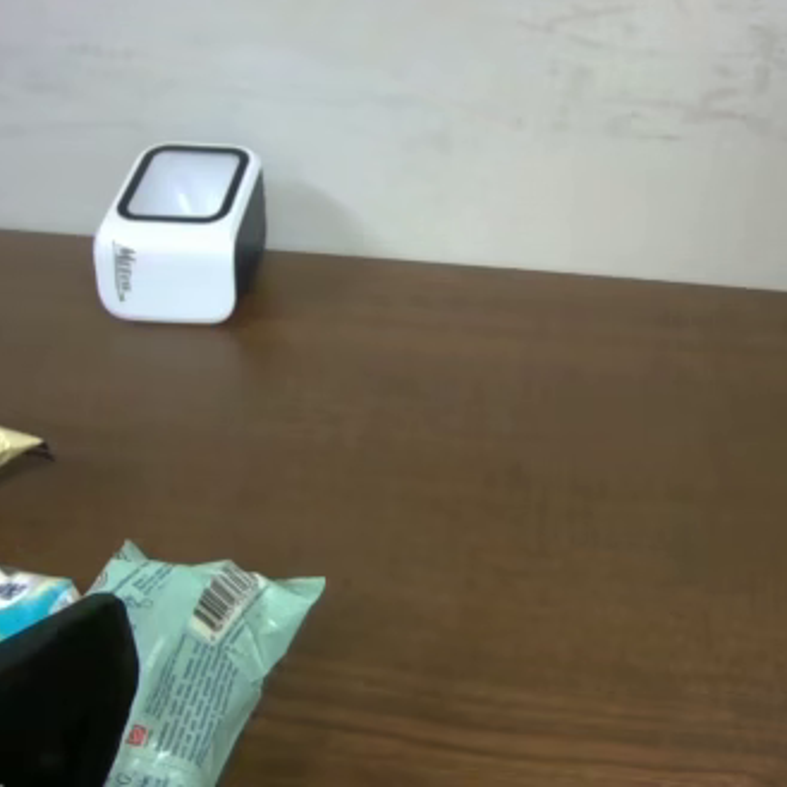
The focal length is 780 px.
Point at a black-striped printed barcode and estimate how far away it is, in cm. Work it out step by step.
Pixel: (233, 587)
Endpoints: (202, 622), (246, 572)
Apparent size = √((246 − 202)² + (622 − 572)²) = 67 px
Physical size ≈ 2.2 cm
Distance = focal length × physical size ÷ apparent size = 780 × 2.2 ÷ 67 = 25.6 cm
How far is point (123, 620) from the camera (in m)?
0.093
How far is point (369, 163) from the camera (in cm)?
60.6
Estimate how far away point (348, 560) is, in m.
0.342
